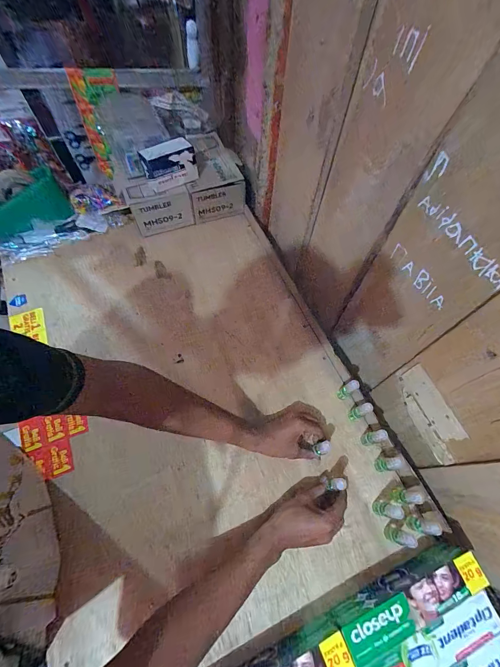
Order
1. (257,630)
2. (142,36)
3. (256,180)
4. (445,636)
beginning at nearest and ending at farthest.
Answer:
(445,636)
(257,630)
(256,180)
(142,36)

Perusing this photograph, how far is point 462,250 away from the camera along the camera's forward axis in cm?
35.7

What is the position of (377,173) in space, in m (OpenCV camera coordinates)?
(0.203, -0.249, 0.454)

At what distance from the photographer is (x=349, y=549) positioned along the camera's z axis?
0.466 m

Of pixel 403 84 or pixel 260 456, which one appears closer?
pixel 403 84

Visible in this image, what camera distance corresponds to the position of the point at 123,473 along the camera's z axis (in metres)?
0.528

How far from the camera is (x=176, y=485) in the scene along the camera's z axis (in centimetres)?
51.7

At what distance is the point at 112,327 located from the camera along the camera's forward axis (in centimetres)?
66.8

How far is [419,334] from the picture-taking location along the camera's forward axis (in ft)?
1.498

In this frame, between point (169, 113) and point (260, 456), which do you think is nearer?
point (260, 456)

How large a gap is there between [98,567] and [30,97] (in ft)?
4.534

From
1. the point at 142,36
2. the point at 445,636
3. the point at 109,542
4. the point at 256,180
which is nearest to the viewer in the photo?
the point at 445,636

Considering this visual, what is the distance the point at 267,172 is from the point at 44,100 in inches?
34.53

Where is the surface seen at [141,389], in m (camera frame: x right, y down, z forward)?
(-0.143, 0.076, 0.394)

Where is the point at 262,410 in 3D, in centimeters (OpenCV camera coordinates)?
(2.7, 15.9, 57.8)

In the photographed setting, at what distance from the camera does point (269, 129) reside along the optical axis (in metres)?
0.693

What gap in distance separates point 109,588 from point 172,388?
1.098ft

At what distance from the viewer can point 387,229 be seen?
0.480 meters

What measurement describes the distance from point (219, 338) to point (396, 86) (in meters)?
0.510

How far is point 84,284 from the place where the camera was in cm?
71.2

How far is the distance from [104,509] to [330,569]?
39.4 centimetres

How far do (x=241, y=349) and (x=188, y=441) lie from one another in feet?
0.712

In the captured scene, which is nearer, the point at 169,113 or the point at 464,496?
the point at 464,496
